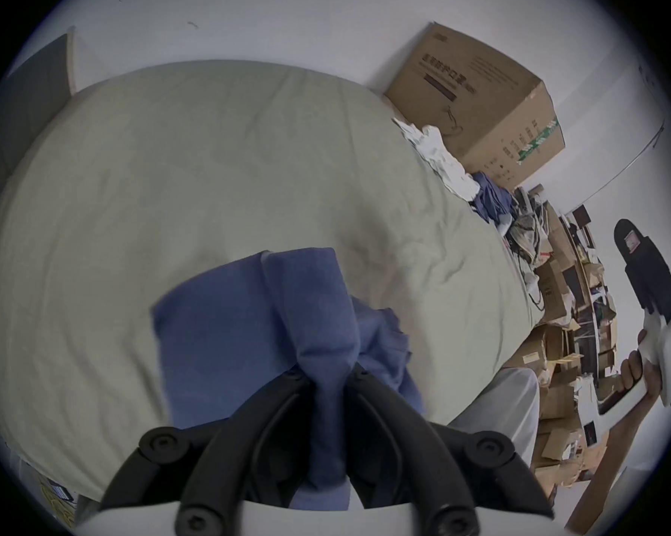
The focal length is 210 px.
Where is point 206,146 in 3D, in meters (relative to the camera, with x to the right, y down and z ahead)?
(-0.213, -0.204, 0.276)

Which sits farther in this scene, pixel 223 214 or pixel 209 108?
pixel 209 108

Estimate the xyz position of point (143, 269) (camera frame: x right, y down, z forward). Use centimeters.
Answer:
(-21.7, 0.1, 17.7)

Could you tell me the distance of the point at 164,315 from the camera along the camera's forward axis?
0.163 meters

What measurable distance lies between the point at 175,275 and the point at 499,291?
67.1 cm

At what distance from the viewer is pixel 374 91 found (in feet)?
2.586

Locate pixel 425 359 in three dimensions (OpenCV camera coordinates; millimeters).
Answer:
(136, 136, 283)

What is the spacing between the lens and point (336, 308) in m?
0.116

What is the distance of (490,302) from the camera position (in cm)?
42.0

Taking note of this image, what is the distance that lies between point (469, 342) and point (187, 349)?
43.2 cm

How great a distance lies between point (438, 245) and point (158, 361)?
1.570 ft

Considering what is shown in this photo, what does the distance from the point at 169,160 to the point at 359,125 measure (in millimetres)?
472

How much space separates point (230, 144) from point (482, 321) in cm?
59.5

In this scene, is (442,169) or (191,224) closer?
(191,224)

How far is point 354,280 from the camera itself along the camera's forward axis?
28.6 centimetres

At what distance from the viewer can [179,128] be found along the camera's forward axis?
269 mm

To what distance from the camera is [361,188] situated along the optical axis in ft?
1.224

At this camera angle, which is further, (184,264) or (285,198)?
(285,198)

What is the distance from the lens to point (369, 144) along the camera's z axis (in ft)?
1.530

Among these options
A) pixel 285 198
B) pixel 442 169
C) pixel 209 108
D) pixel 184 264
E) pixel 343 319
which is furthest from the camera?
pixel 442 169

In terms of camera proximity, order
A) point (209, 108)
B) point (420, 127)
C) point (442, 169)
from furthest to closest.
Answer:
point (420, 127) > point (442, 169) > point (209, 108)

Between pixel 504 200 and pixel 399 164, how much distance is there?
0.579 metres

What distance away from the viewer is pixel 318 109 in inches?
18.07
